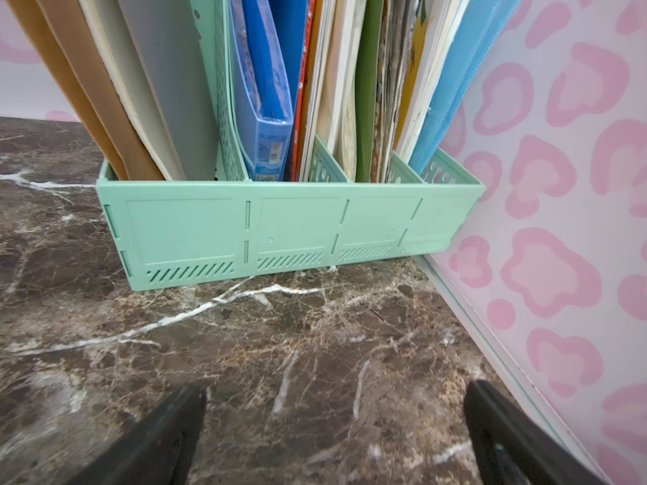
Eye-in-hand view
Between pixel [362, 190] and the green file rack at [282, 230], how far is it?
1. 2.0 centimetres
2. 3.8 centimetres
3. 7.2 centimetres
3. 7.2 centimetres

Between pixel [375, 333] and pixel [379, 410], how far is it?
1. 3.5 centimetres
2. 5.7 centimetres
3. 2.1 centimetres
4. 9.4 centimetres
2. 5.7 centimetres

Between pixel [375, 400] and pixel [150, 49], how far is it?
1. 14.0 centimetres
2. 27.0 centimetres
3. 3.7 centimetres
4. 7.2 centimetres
2. 27.0 centimetres

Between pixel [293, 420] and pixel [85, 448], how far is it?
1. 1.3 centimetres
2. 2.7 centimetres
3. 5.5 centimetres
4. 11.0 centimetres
4. 11.0 centimetres

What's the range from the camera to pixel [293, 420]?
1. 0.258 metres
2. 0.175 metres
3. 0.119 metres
2. 0.175 metres

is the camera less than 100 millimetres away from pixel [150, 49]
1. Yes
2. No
2. No

